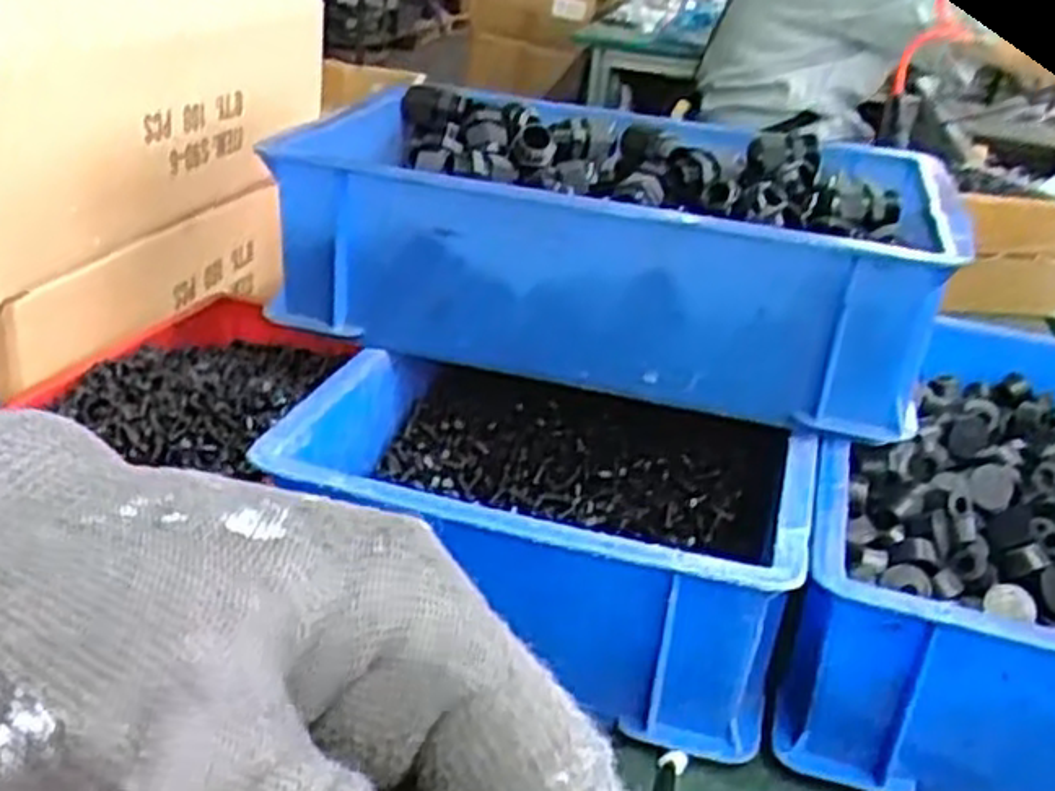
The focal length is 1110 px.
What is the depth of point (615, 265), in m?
0.497
